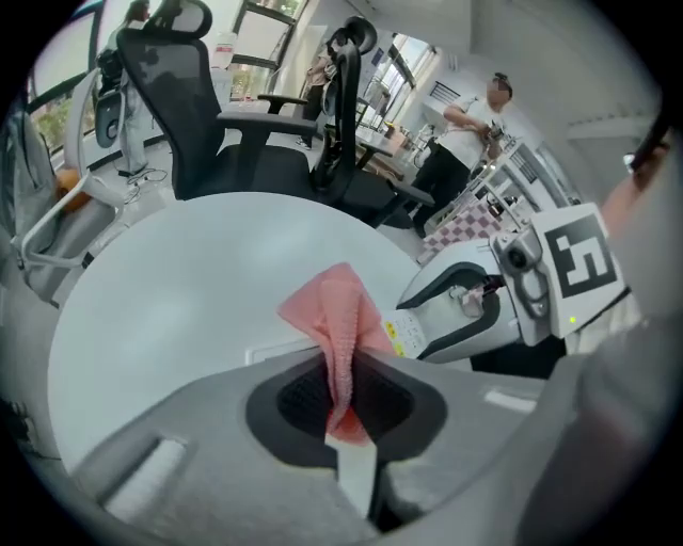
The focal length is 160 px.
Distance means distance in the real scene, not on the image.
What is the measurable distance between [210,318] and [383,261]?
0.22 meters

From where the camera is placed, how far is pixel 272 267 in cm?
15.8

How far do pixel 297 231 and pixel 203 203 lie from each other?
0.411ft

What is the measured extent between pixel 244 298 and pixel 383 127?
5621 mm

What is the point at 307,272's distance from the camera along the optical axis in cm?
17.4

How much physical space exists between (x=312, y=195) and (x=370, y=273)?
57.4 cm

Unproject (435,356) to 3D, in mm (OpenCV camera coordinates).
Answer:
(88, 81, 127)

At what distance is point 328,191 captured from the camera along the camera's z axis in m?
0.68

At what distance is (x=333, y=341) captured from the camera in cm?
9.6

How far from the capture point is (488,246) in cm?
12.4

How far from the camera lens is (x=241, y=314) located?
12.3 centimetres

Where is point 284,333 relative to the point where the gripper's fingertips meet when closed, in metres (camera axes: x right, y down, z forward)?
(-0.057, 0.001, 0.020)

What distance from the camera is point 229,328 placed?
113 mm

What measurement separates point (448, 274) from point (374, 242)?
5.00 inches

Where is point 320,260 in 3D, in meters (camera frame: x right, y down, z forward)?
(-0.025, -0.011, 0.188)

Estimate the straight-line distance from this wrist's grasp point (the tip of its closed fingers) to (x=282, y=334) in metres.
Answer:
0.06

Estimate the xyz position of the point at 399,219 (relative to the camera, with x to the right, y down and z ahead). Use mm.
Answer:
(306, -270, 803)

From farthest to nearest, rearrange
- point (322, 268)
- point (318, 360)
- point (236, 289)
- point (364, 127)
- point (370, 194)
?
point (364, 127) → point (370, 194) → point (322, 268) → point (236, 289) → point (318, 360)

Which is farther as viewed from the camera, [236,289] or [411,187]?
[411,187]

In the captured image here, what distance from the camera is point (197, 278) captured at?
0.385 ft

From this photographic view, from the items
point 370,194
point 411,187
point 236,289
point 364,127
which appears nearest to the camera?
point 236,289

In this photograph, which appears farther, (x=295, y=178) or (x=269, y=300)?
(x=295, y=178)

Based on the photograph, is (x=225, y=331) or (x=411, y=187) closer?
(x=225, y=331)

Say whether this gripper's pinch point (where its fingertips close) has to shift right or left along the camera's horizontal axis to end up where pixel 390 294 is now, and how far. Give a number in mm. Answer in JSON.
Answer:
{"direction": "right", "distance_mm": 56}

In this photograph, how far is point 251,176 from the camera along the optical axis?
1.274ft

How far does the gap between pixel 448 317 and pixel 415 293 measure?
0.13 metres

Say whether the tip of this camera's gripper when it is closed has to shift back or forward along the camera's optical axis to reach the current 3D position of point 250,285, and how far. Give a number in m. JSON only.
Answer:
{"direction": "forward", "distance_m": 0.029}
